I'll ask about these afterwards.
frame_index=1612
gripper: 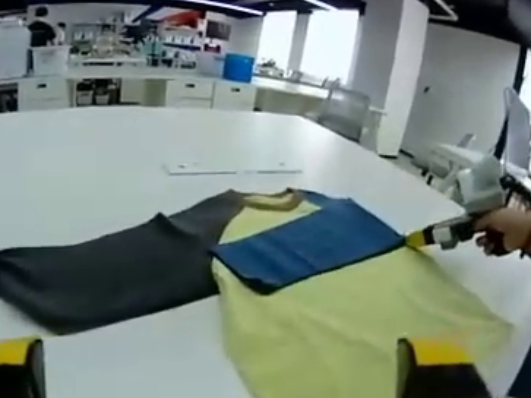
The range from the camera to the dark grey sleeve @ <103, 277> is 0.26 m.
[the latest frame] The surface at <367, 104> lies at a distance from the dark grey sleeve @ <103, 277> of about 3.01 m.
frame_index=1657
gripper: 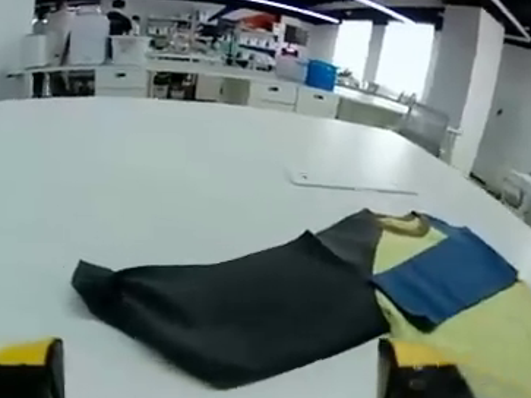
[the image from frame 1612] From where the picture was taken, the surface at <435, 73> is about 4.49 m away.
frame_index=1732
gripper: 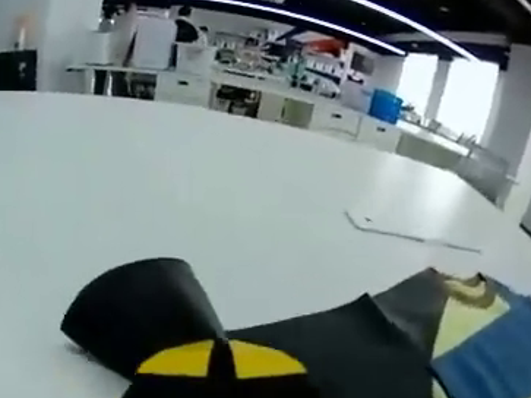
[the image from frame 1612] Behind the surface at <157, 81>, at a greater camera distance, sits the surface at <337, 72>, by 3.22 m.
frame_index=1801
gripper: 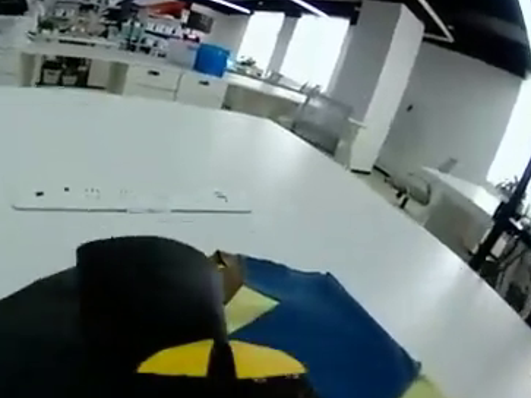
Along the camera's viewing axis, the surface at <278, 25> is 6.16 m out.
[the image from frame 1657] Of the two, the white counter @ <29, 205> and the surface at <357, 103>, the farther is the surface at <357, 103>.
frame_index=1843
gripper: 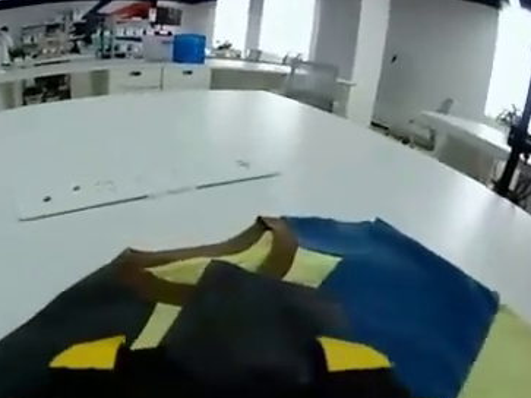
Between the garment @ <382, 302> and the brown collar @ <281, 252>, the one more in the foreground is the garment.
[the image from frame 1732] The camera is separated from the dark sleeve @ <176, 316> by 0.13 m.
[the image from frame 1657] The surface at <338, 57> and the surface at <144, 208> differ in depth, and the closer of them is the surface at <144, 208>.
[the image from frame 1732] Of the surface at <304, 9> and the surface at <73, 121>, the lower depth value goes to the surface at <73, 121>.
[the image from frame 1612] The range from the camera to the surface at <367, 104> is 2.84 m.
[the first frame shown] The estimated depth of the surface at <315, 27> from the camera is 6.01 m.
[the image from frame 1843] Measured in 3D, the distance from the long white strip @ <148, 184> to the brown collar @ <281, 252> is 0.16 m.
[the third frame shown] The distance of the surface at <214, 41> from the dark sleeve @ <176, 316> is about 6.87 m.
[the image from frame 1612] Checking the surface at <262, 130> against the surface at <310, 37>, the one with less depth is the surface at <262, 130>.
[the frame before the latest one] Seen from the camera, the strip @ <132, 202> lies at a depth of 0.32 m.
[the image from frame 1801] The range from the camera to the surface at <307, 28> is 5.76 m.
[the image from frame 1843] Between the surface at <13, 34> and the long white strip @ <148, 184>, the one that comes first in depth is the long white strip @ <148, 184>.
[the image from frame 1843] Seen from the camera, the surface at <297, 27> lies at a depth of 5.23 m.
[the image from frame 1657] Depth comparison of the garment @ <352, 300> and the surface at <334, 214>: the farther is the surface at <334, 214>.
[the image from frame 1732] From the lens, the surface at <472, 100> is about 4.71 m away.
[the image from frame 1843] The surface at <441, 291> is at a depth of 0.21 m.
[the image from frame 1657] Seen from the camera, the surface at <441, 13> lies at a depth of 4.17 m.
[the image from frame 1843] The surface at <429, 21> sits 3.84 m from the camera.
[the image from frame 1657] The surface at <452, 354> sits 0.23 m from the camera.
